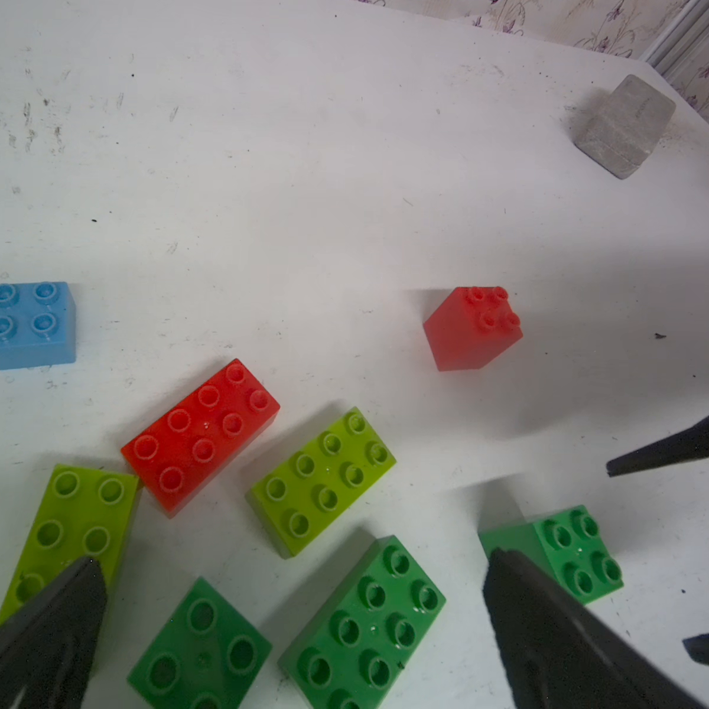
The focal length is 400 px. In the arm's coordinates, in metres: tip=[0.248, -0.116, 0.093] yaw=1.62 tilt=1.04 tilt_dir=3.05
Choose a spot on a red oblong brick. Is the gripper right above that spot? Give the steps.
Red oblong brick: at (201, 436)
Where the gripper would land: (253, 590)
Error right in the image ≈ -0.028 m
Error up in the image ≈ 0.053 m
Image right, in the arm's axes = (cos(yaw), sin(yaw)) = (cos(1.62), sin(1.62)) = (-0.049, 0.999)
Image up, in the arm's axes = (-sin(yaw), cos(yaw)) = (-0.999, -0.049)
Move = error right × image right + error up × image up = -0.028 × (-0.049, 0.999) + 0.053 × (-0.999, -0.049) = (-0.052, -0.031) m
New position = tip + move = (0.248, -0.116) + (-0.052, -0.031) = (0.196, -0.147) m
Length of the move = √((-0.052)² + (-0.031)²) = 0.061 m
Lined up (within 0.02 m)? 0.061 ≥ 0.02, so no
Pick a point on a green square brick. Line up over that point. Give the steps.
Green square brick: at (201, 645)
Where the gripper would land: (253, 590)
Error right in the image ≈ -0.020 m
Error up in the image ≈ -0.015 m
Image right, in the arm's axes = (cos(yaw), sin(yaw)) = (cos(1.62), sin(1.62)) = (-0.049, 0.999)
Image up, in the arm's axes = (-sin(yaw), cos(yaw)) = (-0.999, -0.049)
Move = error right × image right + error up × image up = -0.020 × (-0.049, 0.999) + (-0.015) × (-0.999, -0.049) = (0.016, -0.019) m
New position = tip + move = (0.248, -0.116) + (0.016, -0.019) = (0.264, -0.135) m
Length of the move = √(0.016² + (-0.019)²) = 0.025 m
Lined up already (within 0.02 m)? 0.025 ≥ 0.02, so no
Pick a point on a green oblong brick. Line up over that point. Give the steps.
Green oblong brick: at (363, 619)
Where the gripper would land: (253, 590)
Error right in the image ≈ 0.042 m
Error up in the image ≈ -0.009 m
Image right, in the arm's axes = (cos(yaw), sin(yaw)) = (cos(1.62), sin(1.62)) = (-0.049, 0.999)
Image up, in the arm's axes = (-sin(yaw), cos(yaw)) = (-0.999, -0.049)
Move = error right × image right + error up × image up = 0.042 × (-0.049, 0.999) + (-0.009) × (-0.999, -0.049) = (0.007, 0.042) m
New position = tip + move = (0.248, -0.116) + (0.007, 0.042) = (0.255, -0.074) m
Length of the move = √(0.007² + 0.042²) = 0.043 m
Lined up already (within 0.02 m)? 0.043 ≥ 0.02, so no
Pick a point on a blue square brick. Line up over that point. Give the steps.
Blue square brick: at (29, 325)
Where the gripper would land: (253, 590)
Error right in the image ≈ -0.107 m
Error up in the image ≈ 0.092 m
Image right, in the arm's axes = (cos(yaw), sin(yaw)) = (cos(1.62), sin(1.62)) = (-0.049, 0.999)
Image up, in the arm's axes = (-sin(yaw), cos(yaw)) = (-0.999, -0.049)
Move = error right × image right + error up × image up = -0.107 × (-0.049, 0.999) + 0.092 × (-0.999, -0.049) = (-0.087, -0.111) m
New position = tip + move = (0.248, -0.116) + (-0.087, -0.111) = (0.161, -0.227) m
Length of the move = √((-0.087)² + (-0.111)²) = 0.141 m
Lined up already (within 0.02 m)? 0.141 ≥ 0.02, so no
